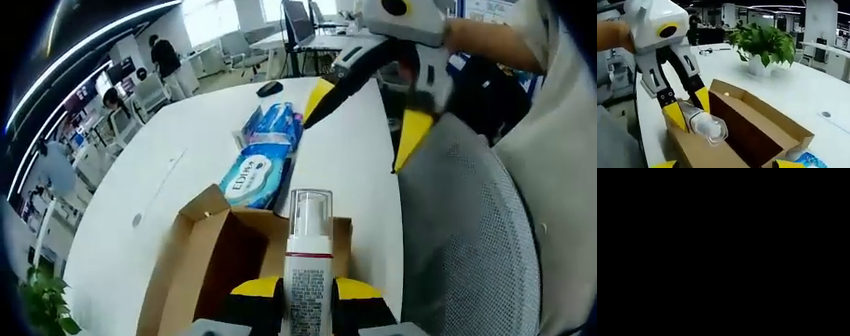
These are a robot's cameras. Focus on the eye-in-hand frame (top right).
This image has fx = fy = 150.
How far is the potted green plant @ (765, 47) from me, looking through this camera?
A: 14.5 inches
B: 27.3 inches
B
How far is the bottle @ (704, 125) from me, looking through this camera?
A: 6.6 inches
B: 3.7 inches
A
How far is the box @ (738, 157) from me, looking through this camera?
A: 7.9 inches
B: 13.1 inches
B
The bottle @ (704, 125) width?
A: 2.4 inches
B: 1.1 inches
B
